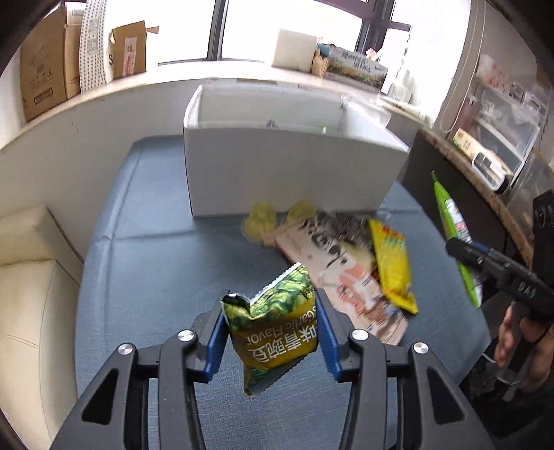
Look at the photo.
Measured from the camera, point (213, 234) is 0.242 m away.
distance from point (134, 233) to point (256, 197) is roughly 0.158 m
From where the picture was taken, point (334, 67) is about 0.583 m away.
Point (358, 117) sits 0.329 m from the camera.
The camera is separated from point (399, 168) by 0.256 m.
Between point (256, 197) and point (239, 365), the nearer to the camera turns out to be point (239, 365).
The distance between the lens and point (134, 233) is 0.221 m.
